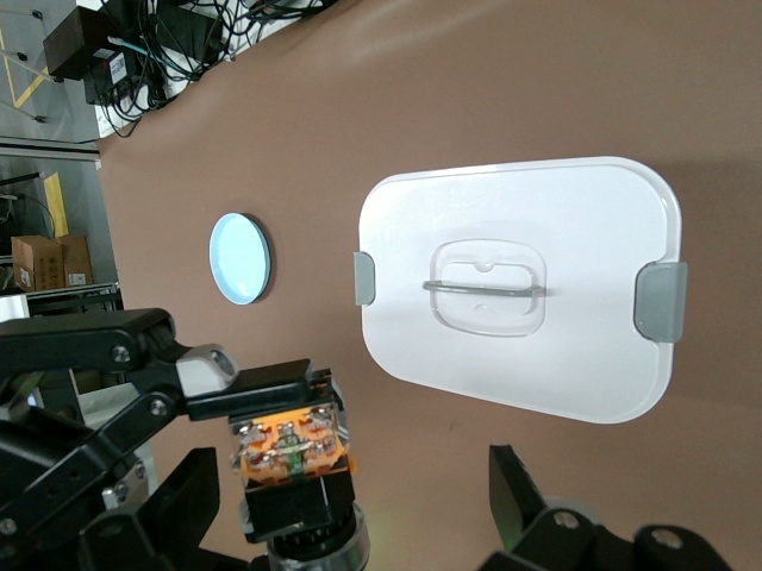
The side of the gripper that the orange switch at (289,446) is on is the left.
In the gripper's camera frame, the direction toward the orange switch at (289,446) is up.
